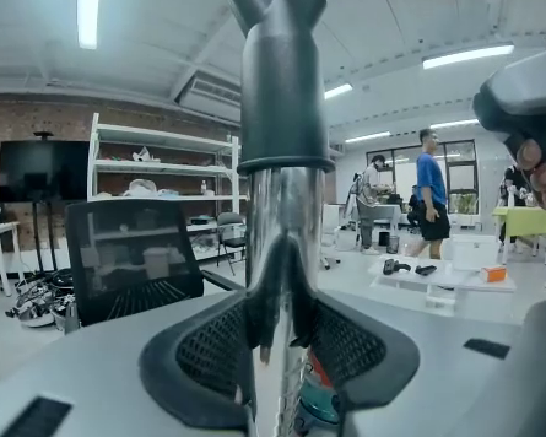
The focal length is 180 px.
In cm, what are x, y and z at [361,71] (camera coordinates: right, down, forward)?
(140.7, -230.8, 226.8)

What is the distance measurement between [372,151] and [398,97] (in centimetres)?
312.6

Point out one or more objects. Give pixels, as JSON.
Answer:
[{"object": "nozzle", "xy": [275, 48]}, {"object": "chrome tube", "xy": [275, 259]}]

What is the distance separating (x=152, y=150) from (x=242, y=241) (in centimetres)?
209.3

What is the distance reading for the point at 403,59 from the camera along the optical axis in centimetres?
178.2

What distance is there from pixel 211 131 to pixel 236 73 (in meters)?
1.28

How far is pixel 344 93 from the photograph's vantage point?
10.011 ft

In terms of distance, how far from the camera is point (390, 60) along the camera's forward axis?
1.90m

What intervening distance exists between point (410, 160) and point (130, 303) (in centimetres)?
748.7

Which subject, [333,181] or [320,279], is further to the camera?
[333,181]

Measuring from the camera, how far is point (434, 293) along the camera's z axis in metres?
1.14

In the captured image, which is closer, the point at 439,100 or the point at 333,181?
the point at 439,100

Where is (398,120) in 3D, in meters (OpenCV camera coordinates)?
(3.212, -2.448, 3.833)

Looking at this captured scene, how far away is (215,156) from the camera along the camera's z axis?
3447mm

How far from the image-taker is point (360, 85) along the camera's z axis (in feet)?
8.88

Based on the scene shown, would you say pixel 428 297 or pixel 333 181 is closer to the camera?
pixel 428 297

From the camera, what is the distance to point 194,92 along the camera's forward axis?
2.42m

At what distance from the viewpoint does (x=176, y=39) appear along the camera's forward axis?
1578 mm
